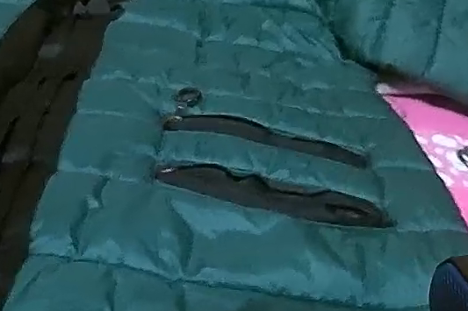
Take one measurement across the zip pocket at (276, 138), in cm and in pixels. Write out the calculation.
True size ≈ 11.0 cm
Endpoints: (168, 117), (364, 155)
Apparent size = sqrt((364 - 168)^2 + (155 - 117)^2) = 200 px
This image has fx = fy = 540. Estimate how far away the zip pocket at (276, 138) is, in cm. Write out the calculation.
Depth = focal length * true size / apparent size = 540 * 11.0 / 200 = 29.7 cm
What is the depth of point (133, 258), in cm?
20.2
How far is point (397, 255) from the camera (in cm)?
22.3
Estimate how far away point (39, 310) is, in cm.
17.7
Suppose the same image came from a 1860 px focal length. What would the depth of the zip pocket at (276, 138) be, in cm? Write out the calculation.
Depth = focal length * true size / apparent size = 1860 * 11.0 / 200 = 102.3 cm
